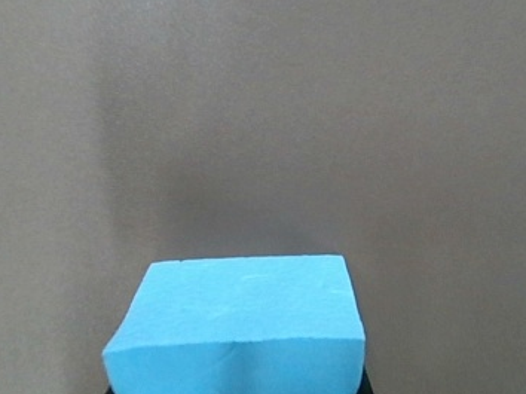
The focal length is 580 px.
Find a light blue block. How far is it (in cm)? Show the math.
Position in the image: (235, 357)
Opposite edges: (113, 388), (357, 388)
Span in pixels = 357 - 113 = 244 px
Actual span ≈ 5.2 cm
Distance from the camera = focal length * actual span / span in pixels = 580 * 5.2 / 244 = 12.4 cm
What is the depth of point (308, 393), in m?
0.122
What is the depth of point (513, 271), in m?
0.186
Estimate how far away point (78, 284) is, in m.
0.182
